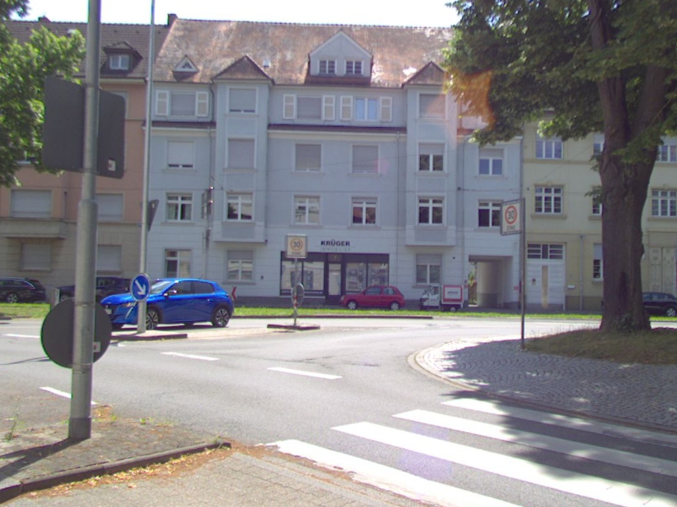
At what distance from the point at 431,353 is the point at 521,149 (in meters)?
30.1

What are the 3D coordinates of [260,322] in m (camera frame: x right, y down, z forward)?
(-2.58, 2.24, 22.12)

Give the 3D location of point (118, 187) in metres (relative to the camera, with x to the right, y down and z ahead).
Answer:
(-13.40, -3.90, 40.85)

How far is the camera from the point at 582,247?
4011 centimetres

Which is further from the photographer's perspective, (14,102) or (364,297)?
(364,297)

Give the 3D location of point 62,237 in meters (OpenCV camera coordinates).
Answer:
(-16.63, -0.96, 40.61)

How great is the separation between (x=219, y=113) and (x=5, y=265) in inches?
621

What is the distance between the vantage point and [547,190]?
40.6m

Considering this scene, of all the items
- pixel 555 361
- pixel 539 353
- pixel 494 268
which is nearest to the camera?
pixel 555 361

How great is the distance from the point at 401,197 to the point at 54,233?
21.0m

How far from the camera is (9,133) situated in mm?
29518

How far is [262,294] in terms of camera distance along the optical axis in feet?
133

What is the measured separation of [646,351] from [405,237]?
28.8 meters

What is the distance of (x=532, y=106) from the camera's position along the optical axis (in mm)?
15163

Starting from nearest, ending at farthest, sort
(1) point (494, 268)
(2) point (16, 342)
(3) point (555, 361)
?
1. (3) point (555, 361)
2. (2) point (16, 342)
3. (1) point (494, 268)

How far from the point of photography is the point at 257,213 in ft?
131

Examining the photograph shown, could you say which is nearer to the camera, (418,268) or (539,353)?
(539,353)

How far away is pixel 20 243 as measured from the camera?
4084cm

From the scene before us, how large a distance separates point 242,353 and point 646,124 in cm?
942

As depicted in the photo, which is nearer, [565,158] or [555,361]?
[555,361]

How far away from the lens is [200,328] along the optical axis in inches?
757

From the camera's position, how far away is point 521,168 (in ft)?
133

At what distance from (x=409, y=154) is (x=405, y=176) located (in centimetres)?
134
